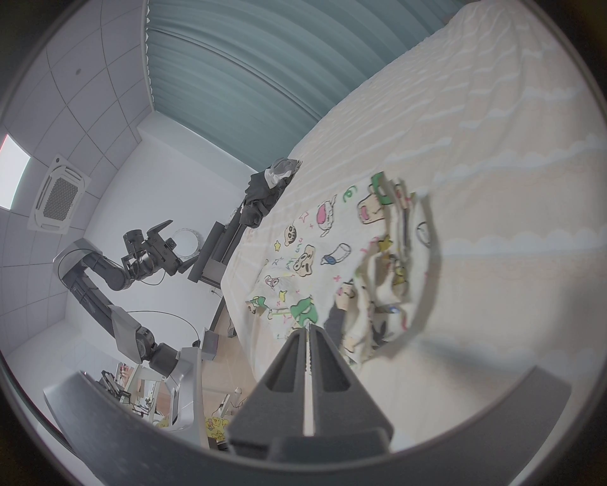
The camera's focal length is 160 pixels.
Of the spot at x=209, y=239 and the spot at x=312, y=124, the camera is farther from the spot at x=209, y=239.
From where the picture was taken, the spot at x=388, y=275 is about eleven centimetres away.
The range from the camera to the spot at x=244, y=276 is sixty centimetres.
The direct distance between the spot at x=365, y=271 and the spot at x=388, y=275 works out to two centimetres.
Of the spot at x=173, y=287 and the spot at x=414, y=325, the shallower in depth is the spot at x=414, y=325.
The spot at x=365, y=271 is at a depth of twelve centimetres.
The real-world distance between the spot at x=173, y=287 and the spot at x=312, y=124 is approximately three hundred eight centimetres.
